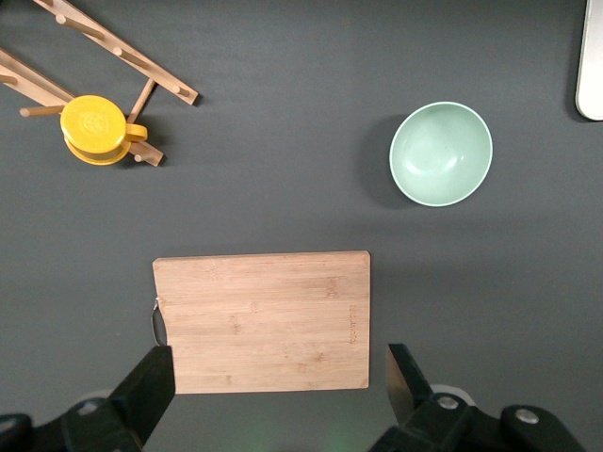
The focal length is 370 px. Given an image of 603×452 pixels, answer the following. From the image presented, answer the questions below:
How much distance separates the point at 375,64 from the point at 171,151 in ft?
1.02

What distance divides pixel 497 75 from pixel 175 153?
0.47m

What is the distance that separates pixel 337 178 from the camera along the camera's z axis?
0.54 meters

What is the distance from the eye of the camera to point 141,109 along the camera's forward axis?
1.677ft

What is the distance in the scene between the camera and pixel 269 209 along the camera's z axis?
0.55m

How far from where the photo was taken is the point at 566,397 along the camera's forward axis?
633 mm

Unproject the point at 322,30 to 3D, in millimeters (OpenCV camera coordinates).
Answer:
(25, -268, 487)

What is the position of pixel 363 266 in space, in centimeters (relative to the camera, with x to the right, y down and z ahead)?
(9.0, 5.6, 55.7)

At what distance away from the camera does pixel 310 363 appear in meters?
0.60

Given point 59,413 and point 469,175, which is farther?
point 59,413

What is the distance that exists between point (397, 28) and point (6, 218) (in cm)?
63.4

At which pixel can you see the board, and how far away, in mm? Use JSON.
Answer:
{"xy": [264, 320], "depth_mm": 580}

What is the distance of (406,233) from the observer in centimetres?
55.8

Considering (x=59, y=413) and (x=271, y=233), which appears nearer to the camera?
(x=271, y=233)

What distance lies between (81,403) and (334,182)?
0.46m

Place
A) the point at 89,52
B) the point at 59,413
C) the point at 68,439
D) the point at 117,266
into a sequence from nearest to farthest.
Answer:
1. the point at 68,439
2. the point at 89,52
3. the point at 117,266
4. the point at 59,413

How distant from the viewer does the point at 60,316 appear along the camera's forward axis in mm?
591

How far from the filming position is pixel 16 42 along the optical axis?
19.26 inches
